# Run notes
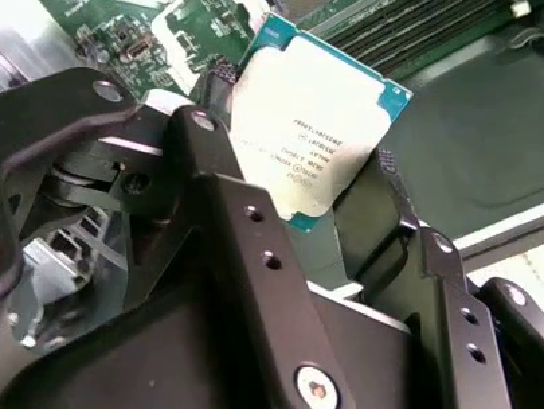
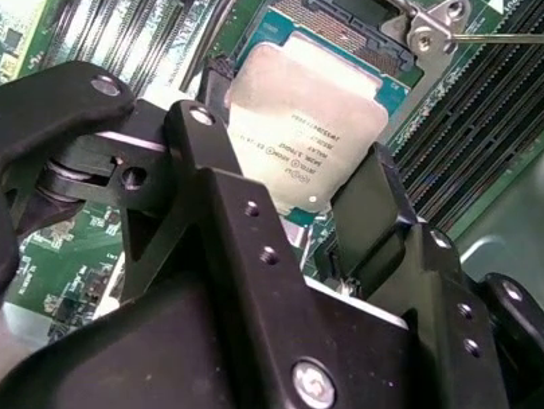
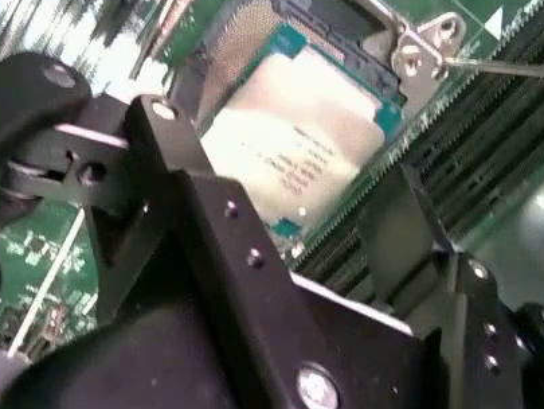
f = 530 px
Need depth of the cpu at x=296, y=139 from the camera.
It's 0.146 metres away.
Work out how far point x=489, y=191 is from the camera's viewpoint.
0.171 metres from the camera.
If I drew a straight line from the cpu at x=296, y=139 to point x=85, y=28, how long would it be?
0.062 metres or so.
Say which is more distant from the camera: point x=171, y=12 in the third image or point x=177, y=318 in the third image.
Point x=171, y=12 in the third image is more distant.
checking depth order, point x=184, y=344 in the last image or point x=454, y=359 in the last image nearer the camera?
Point x=184, y=344 in the last image, it seems.
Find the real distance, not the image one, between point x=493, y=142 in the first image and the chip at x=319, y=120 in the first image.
The distance is about 0.144 metres.
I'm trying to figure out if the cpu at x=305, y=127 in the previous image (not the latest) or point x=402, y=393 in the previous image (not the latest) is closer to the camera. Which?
Point x=402, y=393 in the previous image (not the latest) is the nearer one.
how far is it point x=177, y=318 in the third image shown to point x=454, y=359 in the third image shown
The distance is about 0.048 metres.
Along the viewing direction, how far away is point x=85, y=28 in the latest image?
I'd estimate 0.129 metres.
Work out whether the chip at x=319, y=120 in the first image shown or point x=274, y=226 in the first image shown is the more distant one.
It's the chip at x=319, y=120 in the first image shown.
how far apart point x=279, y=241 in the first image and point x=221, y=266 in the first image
Roughly 0.012 metres in a straight line.
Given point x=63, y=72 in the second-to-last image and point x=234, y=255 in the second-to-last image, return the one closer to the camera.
Point x=234, y=255 in the second-to-last image, by the look of it.
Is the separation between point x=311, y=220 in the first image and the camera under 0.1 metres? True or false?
False
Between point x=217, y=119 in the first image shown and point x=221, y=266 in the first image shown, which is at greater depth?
Farther: point x=217, y=119 in the first image shown
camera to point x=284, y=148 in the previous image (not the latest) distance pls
0.147 metres.
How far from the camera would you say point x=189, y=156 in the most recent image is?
Close to 0.100 metres.
